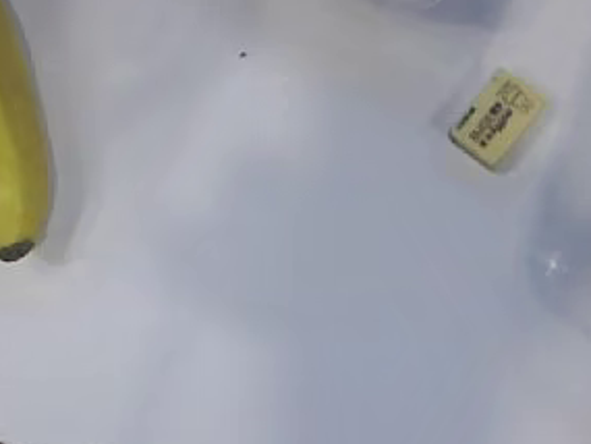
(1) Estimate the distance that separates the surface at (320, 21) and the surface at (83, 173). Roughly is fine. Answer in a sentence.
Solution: A straight line from the surface at (320, 21) to the surface at (83, 173) would be 4 inches long.
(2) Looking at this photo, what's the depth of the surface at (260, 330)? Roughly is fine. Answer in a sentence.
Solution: The picture puts the surface at (260, 330) at a depth of 15 inches.
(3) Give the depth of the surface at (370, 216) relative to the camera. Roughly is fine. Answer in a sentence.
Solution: The distance between the lens and the surface at (370, 216) is 15 inches.
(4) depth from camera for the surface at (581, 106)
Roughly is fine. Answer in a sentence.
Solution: Seen from the camera, the surface at (581, 106) lies at a depth of 15 inches.
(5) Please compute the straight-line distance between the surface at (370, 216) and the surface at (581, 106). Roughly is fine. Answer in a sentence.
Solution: distance from the surface at (370, 216) to the surface at (581, 106) is roughly 4 inches
